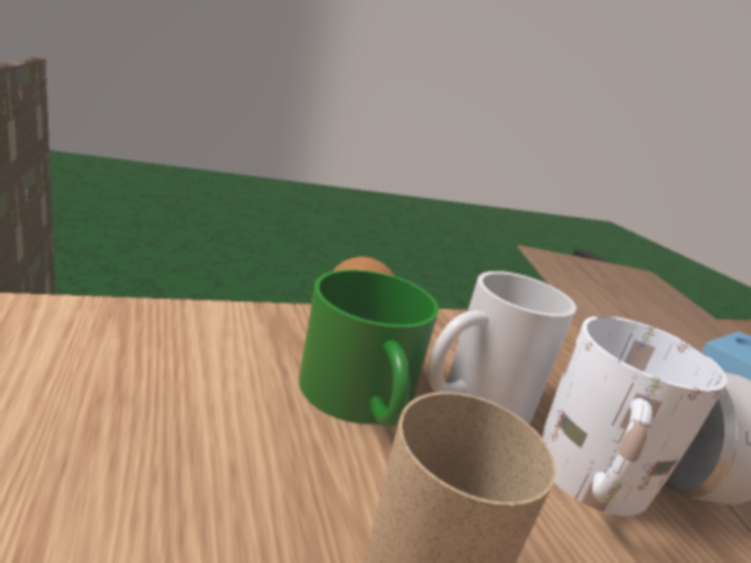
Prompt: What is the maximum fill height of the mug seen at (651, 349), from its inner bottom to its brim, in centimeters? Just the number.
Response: 9.6

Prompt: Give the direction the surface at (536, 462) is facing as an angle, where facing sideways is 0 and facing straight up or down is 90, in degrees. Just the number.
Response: 0

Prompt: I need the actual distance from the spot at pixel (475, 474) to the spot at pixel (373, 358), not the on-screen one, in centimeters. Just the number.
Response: 9.9

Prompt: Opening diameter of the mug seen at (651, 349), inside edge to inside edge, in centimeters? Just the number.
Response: 7.8

